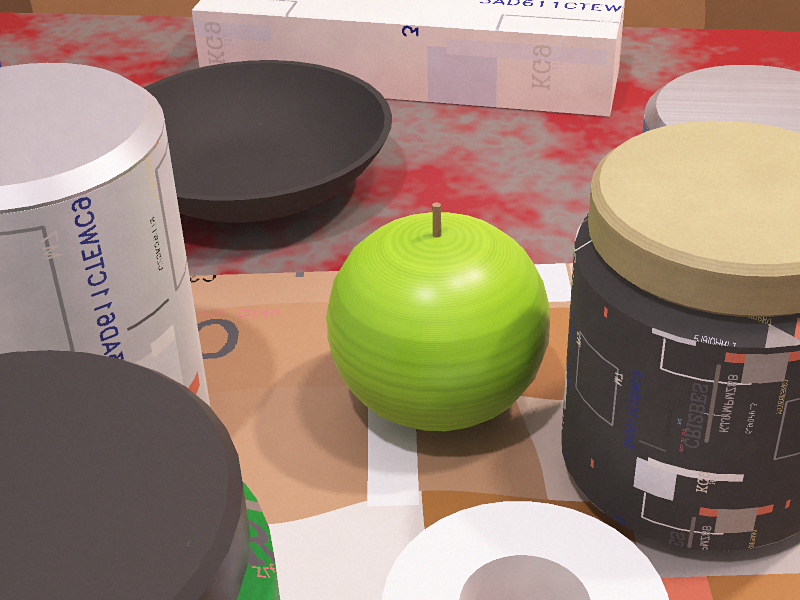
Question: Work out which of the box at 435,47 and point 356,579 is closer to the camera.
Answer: Point 356,579

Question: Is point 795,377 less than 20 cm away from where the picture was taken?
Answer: No

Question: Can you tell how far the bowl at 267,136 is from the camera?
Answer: 51.7 cm

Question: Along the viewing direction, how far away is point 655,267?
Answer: 28.5 cm

